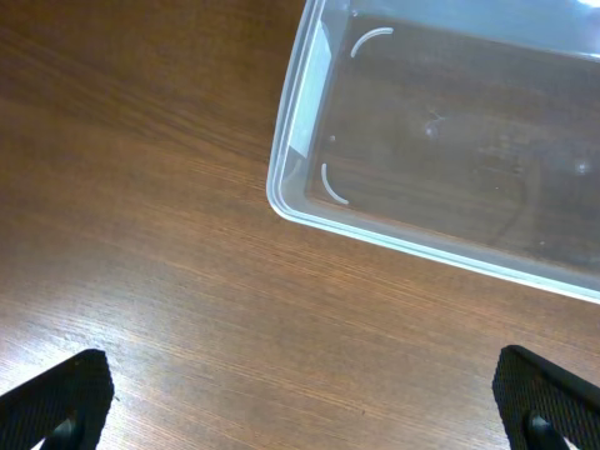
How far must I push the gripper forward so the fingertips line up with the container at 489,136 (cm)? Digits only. 25
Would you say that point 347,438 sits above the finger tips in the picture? no
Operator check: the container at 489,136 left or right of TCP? right
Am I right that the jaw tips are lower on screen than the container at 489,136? yes
